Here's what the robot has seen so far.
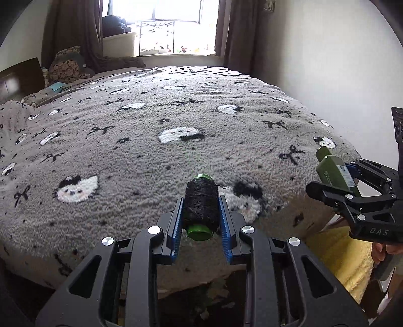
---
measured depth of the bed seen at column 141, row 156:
26 cm.
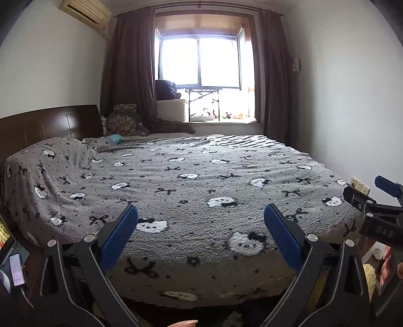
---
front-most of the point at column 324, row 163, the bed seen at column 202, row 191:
The bed seen at column 202, row 191.
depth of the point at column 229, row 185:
60 cm.
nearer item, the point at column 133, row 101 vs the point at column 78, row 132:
The point at column 78, row 132.
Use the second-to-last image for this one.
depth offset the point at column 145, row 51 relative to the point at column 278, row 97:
76 cm.
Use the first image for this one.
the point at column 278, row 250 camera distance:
6 cm.
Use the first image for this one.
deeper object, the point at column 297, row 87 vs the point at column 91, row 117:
The point at column 297, row 87.
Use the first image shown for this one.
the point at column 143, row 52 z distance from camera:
140 cm.
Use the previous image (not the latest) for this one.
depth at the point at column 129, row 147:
28 cm.
